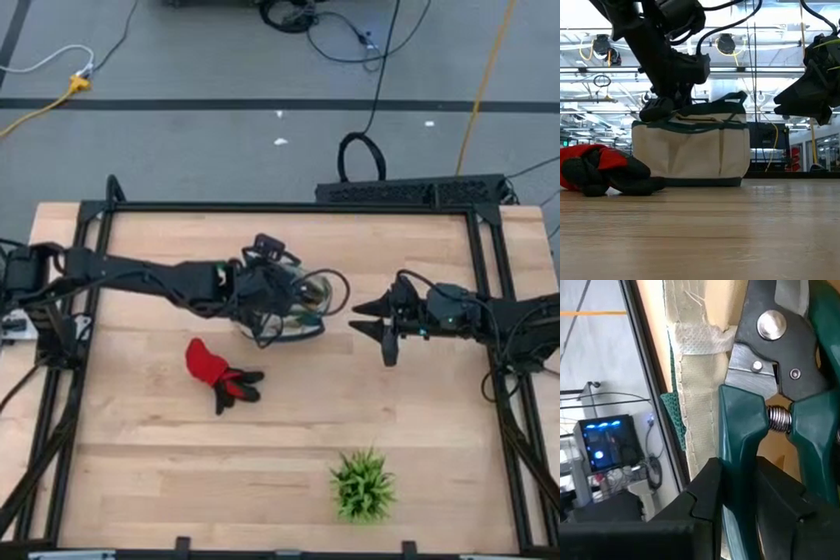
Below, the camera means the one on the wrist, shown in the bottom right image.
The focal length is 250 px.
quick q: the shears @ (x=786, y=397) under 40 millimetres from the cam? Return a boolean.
false

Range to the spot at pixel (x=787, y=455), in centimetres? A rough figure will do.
11 centimetres

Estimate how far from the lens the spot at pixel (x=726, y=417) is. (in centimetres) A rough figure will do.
10 centimetres

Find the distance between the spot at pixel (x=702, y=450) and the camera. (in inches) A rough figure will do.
5 inches

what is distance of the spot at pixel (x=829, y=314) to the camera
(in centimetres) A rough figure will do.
9 centimetres

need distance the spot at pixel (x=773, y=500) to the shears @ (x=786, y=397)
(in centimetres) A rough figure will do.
5 centimetres

